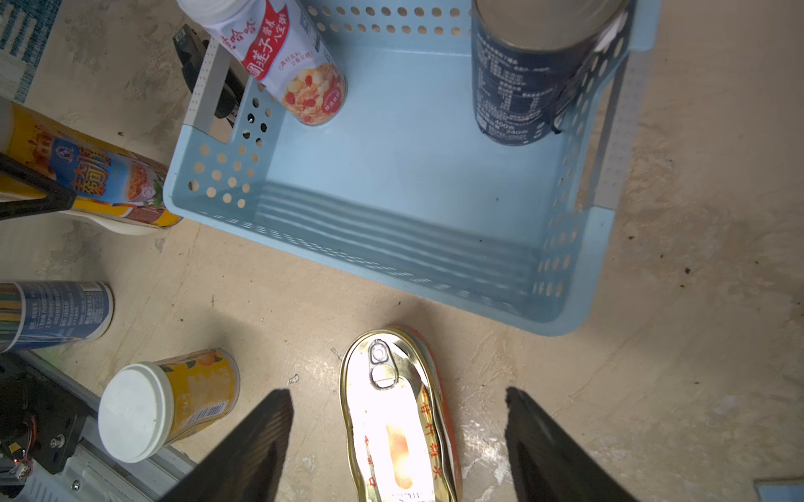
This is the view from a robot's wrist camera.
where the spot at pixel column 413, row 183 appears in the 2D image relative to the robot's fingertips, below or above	above
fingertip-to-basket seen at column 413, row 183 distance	19.4 cm
